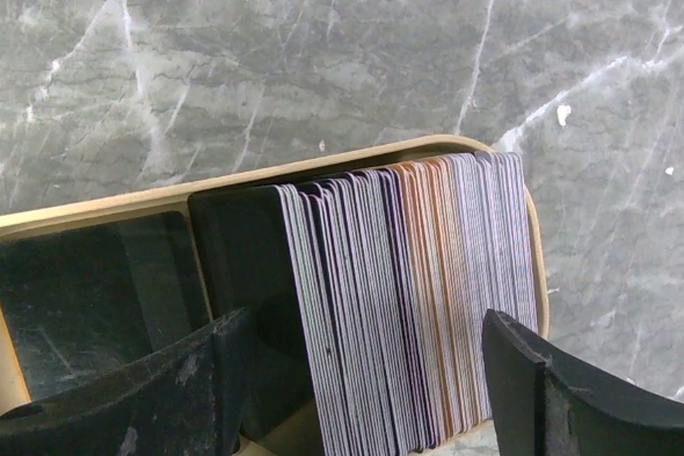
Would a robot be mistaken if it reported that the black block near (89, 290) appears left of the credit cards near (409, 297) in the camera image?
no
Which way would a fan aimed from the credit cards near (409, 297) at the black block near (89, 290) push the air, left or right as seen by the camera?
left
